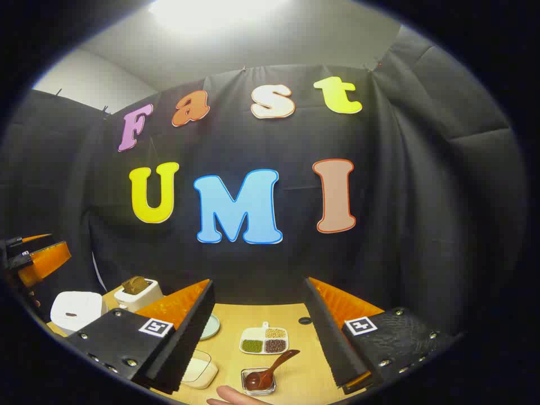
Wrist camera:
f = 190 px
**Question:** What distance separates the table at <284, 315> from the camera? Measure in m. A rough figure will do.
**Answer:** Approx. 0.60 m

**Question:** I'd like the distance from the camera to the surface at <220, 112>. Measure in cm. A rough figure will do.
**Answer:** Approx. 72 cm

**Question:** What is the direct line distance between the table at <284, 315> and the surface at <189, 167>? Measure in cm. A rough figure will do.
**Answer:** Approx. 82 cm

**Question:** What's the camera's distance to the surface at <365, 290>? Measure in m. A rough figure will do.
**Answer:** Approx. 0.62 m

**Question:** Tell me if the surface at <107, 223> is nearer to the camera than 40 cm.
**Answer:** No

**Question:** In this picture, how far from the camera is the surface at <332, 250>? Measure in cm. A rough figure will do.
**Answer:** Approx. 66 cm

